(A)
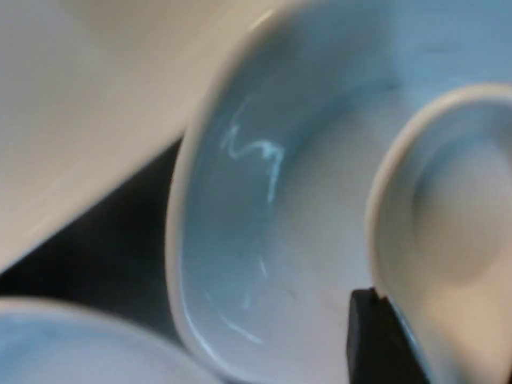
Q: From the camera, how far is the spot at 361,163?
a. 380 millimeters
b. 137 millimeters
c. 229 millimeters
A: b.
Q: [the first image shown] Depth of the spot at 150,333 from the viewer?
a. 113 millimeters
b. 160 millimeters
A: b.
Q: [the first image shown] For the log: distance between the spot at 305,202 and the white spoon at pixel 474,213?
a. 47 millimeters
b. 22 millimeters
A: a.
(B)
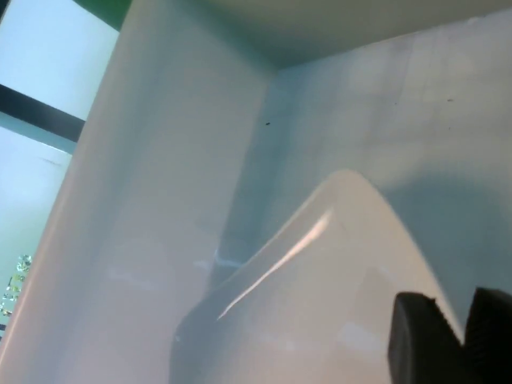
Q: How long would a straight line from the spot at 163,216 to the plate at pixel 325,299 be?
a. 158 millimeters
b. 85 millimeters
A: a.
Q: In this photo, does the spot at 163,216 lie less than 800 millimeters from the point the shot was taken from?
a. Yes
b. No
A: a.
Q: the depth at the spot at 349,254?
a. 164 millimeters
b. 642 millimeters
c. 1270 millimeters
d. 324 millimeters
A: d.
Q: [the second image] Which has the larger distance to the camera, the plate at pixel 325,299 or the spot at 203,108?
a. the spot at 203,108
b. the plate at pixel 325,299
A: a.
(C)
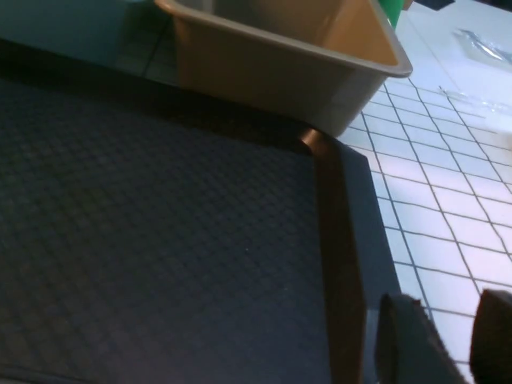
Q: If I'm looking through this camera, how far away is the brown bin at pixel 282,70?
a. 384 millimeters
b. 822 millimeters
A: a.
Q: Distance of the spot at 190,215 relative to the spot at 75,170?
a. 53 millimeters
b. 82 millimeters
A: b.
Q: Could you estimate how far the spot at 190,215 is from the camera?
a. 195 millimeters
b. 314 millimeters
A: b.
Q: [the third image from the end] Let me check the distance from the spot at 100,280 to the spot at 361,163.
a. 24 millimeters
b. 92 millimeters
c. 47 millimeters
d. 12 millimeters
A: b.
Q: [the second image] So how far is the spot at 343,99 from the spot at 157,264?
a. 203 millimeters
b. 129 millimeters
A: a.
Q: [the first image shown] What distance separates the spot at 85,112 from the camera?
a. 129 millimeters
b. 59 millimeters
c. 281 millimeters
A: a.
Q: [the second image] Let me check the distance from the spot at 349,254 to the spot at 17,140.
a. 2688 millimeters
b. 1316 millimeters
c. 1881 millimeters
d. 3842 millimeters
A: b.
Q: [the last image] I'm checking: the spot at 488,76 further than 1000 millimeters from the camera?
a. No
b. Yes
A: a.
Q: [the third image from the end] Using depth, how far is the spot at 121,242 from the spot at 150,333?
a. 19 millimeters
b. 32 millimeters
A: b.
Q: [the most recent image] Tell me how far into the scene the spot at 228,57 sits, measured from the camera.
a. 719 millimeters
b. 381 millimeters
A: b.
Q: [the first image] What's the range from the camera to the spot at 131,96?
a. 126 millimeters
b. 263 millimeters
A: a.
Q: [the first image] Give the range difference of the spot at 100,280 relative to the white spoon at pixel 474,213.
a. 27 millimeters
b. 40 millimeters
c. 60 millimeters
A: a.
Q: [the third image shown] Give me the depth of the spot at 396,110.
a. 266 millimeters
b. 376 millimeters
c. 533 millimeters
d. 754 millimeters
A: c.
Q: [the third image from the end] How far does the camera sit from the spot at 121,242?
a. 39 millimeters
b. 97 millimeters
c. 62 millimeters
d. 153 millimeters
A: d.
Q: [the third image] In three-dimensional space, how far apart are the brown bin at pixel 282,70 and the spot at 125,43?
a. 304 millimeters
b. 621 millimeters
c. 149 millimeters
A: c.
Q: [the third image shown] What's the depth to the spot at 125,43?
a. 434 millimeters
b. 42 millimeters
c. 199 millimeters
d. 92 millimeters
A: a.
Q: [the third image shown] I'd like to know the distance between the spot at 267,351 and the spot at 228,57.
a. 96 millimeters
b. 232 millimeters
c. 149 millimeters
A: b.
